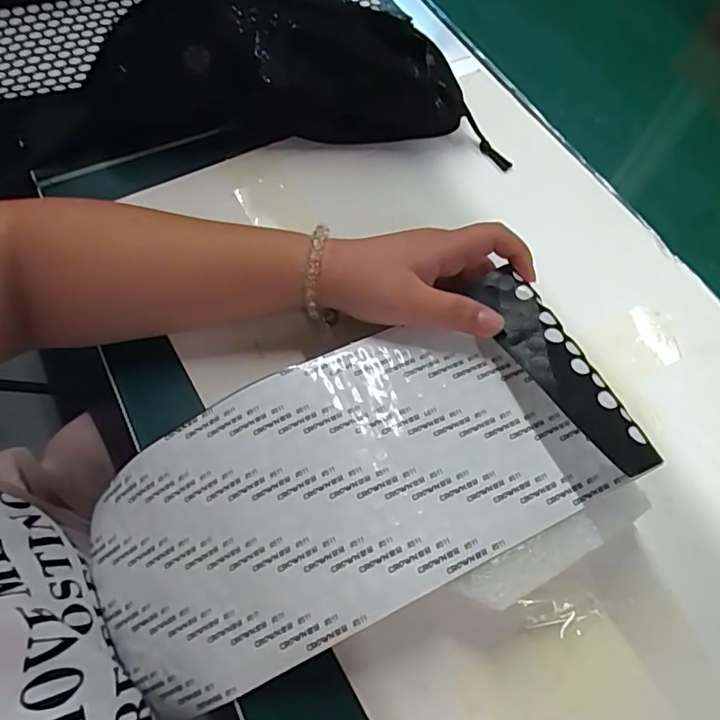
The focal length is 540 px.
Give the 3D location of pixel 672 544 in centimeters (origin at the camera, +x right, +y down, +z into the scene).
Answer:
(17.9, 10.6, 30.9)

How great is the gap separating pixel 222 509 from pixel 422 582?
0.109 metres

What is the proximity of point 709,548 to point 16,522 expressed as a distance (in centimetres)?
37.6

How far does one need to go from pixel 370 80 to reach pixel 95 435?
0.374 metres

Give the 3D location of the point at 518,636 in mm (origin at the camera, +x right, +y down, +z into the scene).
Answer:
(83, 143, 286)

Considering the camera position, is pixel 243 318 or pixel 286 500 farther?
pixel 243 318

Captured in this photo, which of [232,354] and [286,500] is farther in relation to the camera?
[232,354]

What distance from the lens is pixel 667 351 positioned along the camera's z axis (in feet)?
1.179

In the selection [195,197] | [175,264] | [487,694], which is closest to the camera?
[487,694]

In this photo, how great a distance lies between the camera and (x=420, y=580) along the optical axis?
0.258m

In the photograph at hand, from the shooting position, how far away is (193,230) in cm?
32.7

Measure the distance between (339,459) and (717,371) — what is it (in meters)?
0.264

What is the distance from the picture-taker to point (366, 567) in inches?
10.34

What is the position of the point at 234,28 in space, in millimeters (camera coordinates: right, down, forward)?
(-88, -234, 377)

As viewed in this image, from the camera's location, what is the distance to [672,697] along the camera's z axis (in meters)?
0.279

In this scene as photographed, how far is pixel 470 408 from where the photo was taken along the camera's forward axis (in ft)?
0.968

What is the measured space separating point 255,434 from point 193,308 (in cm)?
9.2

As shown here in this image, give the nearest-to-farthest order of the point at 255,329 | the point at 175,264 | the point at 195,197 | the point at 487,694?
the point at 487,694 < the point at 175,264 < the point at 255,329 < the point at 195,197

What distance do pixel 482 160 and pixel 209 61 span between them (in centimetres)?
22.1

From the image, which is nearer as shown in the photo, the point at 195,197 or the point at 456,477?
the point at 456,477

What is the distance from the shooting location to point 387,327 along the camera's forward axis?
12.47 inches

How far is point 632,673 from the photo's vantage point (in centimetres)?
28.3

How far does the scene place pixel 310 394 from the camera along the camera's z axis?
299 mm
